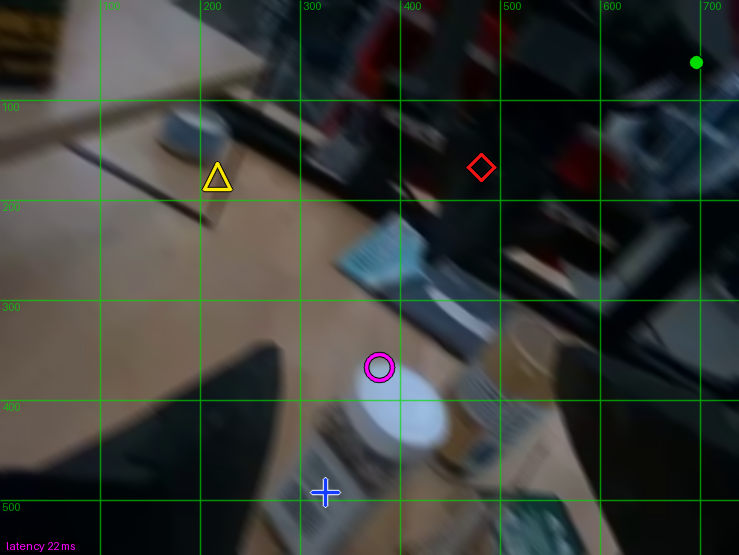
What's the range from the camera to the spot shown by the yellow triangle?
Roughly 19.7 inches from the viewpoint.

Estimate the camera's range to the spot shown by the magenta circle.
8.9 inches, roughly.

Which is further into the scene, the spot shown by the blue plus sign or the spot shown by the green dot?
the spot shown by the green dot

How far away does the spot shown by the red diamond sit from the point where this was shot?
It's roughly 12.0 inches from the lens.

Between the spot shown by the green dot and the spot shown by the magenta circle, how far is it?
About 10.1 inches apart.

